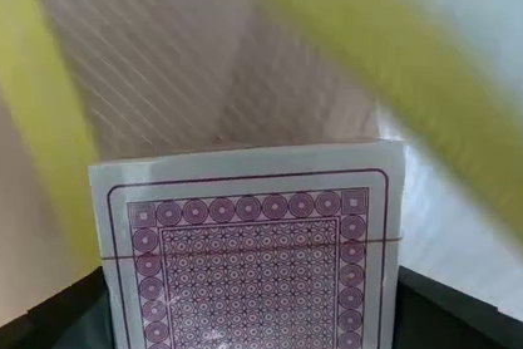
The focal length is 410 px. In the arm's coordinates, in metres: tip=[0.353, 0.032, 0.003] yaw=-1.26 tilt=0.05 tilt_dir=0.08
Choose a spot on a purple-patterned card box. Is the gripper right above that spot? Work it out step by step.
Purple-patterned card box: pixel (248, 313)
Where the gripper would land: (251, 281)
Error right in the picture ~ -0.003 m
Error up in the picture ~ 0.005 m, after correcting for the viewing angle (in raw pixels, the point is below the landing spot)
Picture right, in the arm's axes = (cos(yaw), sin(yaw)) = (cos(-1.26), sin(-1.26)) = (0.306, -0.952)
Picture up, in the arm's axes = (-sin(yaw), cos(yaw)) = (0.952, 0.306)
Move = error right * picture right + error up * picture up = -0.003 * (0.306, -0.952) + 0.005 * (0.952, 0.306) = (0.004, 0.004) m
New position = tip + move = (0.353, 0.032) + (0.004, 0.004) = (0.357, 0.036) m
Length of the move = sqrt(0.004**2 + 0.004**2) = 0.006 m
Lined up (within 0.02 m)? 0.006 < 0.02, so yes
